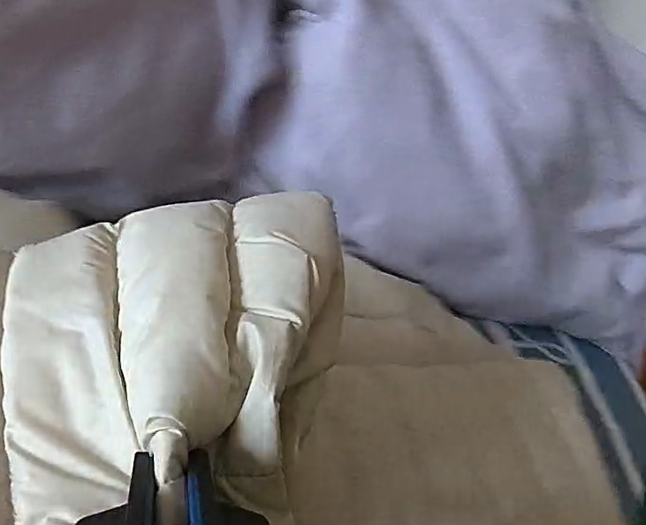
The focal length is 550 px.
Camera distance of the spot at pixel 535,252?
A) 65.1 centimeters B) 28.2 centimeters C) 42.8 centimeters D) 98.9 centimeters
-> C) 42.8 centimeters
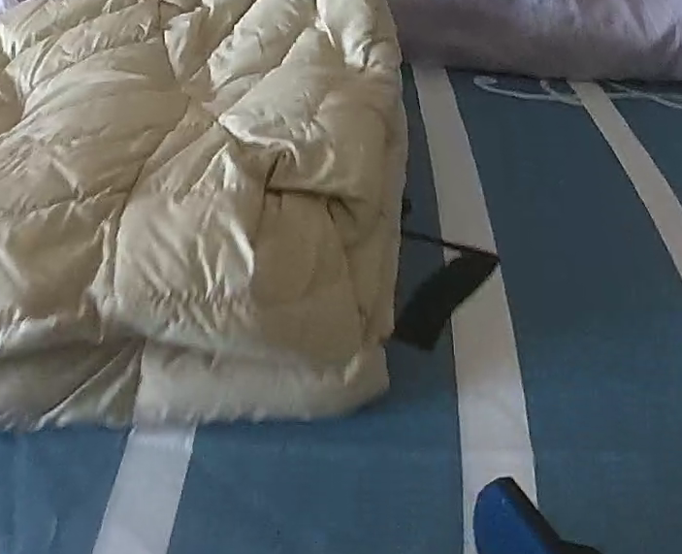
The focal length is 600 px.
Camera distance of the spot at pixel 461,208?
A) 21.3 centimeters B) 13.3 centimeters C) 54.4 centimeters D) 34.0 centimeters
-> D) 34.0 centimeters
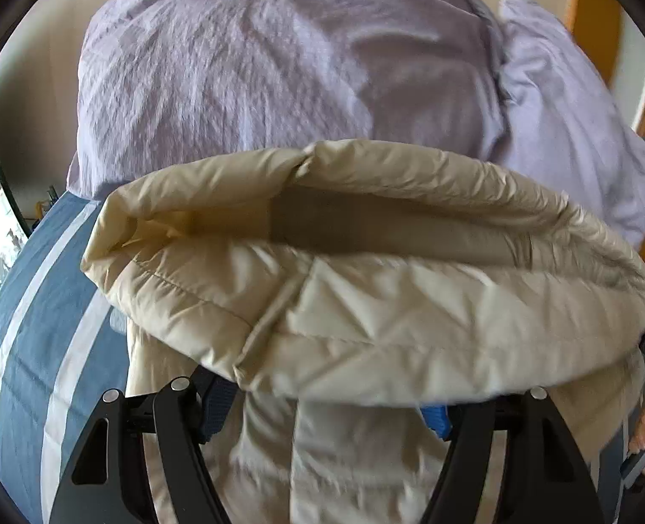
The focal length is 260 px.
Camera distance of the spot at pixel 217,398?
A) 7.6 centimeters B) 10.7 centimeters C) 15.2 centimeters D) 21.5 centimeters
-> A) 7.6 centimeters
